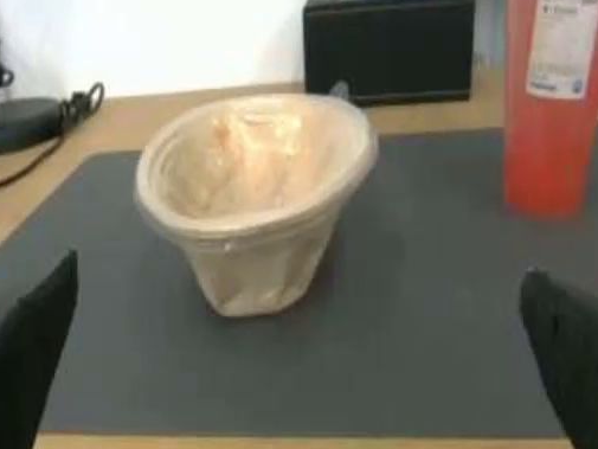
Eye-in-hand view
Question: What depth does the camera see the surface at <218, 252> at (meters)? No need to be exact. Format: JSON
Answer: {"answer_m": 0.31}

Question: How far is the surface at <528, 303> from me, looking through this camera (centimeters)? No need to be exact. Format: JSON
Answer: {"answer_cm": 13}

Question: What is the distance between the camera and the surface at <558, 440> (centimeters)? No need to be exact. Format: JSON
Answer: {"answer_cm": 25}

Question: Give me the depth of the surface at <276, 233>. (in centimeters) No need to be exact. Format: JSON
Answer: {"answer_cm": 29}

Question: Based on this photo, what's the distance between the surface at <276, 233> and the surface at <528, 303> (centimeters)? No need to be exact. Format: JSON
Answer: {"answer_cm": 17}

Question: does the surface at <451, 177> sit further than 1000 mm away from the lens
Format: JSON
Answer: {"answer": false}

